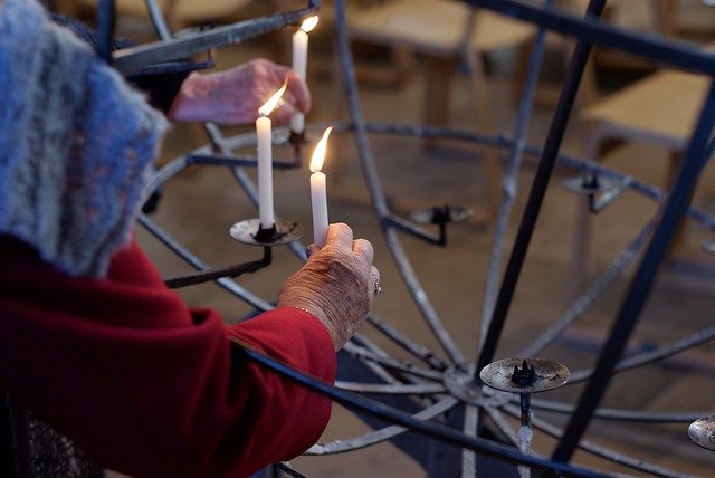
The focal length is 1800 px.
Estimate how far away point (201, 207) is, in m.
4.32
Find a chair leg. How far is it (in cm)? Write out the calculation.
Location: (487, 128)
Endpoints: (476, 55), (495, 217)
Size in the image = √((495 − 476)² + (217 − 55)²) = 163 px
True size ≈ 37.1 cm
Depth = focal length × true size ÷ size in the image = 1800 × 37.1 ÷ 163 = 409.7 cm
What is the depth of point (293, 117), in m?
2.27
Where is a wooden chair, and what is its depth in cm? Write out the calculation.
Location: (638, 124)
Endpoints: (571, 296), (676, 70)
Size in the image = √((676 − 571)² + (296 − 70)²) = 249 px
True size ≈ 47.2 cm
Depth = focal length × true size ÷ size in the image = 1800 × 47.2 ÷ 249 = 341.2 cm
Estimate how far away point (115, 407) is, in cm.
158.3
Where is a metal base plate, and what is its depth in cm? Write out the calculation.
Location: (541, 382)
Endpoints: (479, 375), (570, 374)
Size in the image = √((570 − 479)² + (375 − 374)²) = 91 px
True size ≈ 8.9 cm
Depth = focal length × true size ÷ size in the image = 1800 × 8.9 ÷ 91 = 176.0 cm
